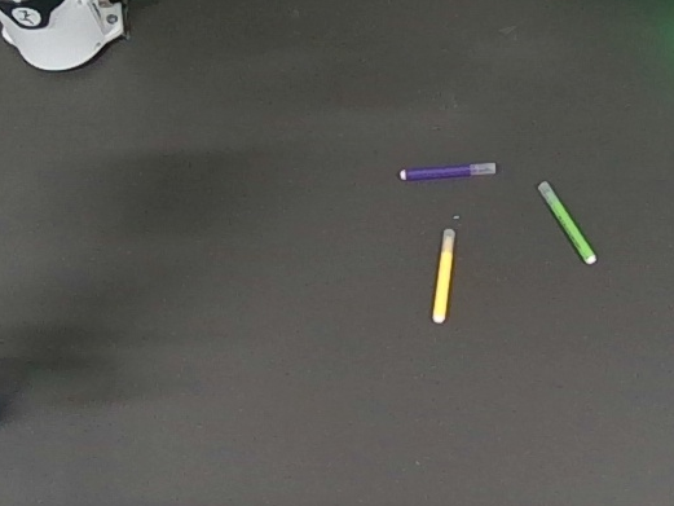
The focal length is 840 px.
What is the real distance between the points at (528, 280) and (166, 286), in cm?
48.5
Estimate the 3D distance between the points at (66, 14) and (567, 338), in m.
0.832
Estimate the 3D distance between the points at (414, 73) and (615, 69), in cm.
29.0
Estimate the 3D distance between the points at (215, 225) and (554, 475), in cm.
56.1
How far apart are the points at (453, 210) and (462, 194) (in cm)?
2.9
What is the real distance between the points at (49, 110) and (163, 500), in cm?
60.7
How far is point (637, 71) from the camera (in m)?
1.219
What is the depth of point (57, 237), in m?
1.169
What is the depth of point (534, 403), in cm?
106.3
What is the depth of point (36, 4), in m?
1.153
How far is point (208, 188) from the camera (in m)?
1.188
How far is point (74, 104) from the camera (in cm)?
124.5
